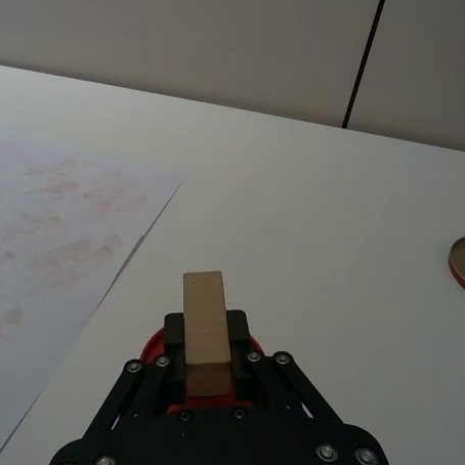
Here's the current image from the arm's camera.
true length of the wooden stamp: 0.05m
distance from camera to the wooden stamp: 0.17m
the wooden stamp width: 0.02m
